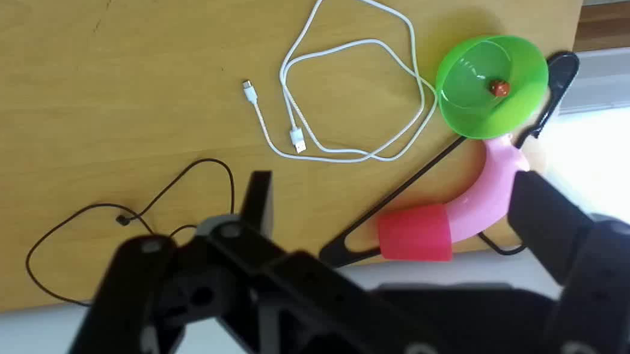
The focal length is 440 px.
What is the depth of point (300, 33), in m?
0.472
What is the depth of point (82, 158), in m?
0.518
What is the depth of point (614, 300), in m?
0.082
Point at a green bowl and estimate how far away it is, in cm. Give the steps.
Position in the image: (483, 116)
Opposite edges: (485, 36), (500, 135)
Apparent size = sqrt((500 - 485)^2 + (135 - 36)^2) = 100 px
Actual size: about 11.6 cm
Distance from the camera = focal length * actual size / apparent size = 440 * 11.6 / 100 = 51.0 cm
